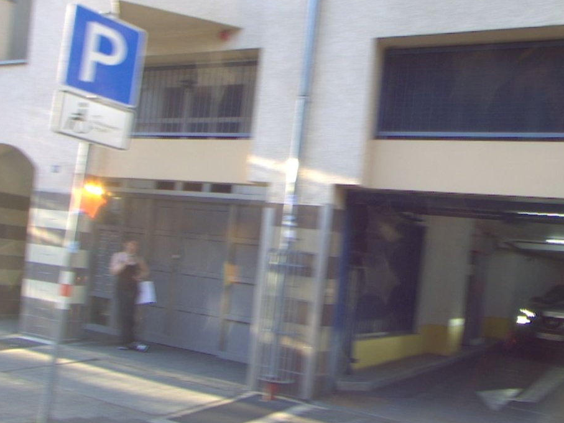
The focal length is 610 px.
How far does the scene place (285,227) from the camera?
22.6ft

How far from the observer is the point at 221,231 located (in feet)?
30.1

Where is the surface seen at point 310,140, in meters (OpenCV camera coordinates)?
(0.33, -0.74, 6.84)

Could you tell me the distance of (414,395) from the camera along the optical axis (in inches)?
287

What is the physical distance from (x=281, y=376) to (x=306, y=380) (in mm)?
308

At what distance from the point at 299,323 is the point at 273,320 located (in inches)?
11.4

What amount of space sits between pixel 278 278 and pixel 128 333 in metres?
3.02

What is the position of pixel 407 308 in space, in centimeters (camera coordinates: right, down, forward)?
(208, 154, 990)

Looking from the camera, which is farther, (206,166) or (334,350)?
(206,166)

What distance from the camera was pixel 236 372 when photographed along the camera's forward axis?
797cm

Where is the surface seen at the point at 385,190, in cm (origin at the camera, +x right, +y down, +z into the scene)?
(110, -22, 646)

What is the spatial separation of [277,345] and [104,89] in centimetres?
303

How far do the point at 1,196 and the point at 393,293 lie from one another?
6.76 metres

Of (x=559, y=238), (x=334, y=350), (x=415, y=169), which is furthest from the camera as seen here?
(x=559, y=238)

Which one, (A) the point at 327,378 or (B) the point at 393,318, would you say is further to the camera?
(B) the point at 393,318

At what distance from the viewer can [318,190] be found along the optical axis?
6.73 metres

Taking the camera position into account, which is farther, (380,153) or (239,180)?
(239,180)

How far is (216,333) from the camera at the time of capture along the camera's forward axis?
901 centimetres

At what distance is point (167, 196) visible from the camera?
9763mm

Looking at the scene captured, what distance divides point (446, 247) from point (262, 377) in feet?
17.5

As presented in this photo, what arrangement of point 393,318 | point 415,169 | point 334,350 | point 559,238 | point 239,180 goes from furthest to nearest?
point 559,238, point 393,318, point 239,180, point 334,350, point 415,169

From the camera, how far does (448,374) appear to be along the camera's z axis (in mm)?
9208

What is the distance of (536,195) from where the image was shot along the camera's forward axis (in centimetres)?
565
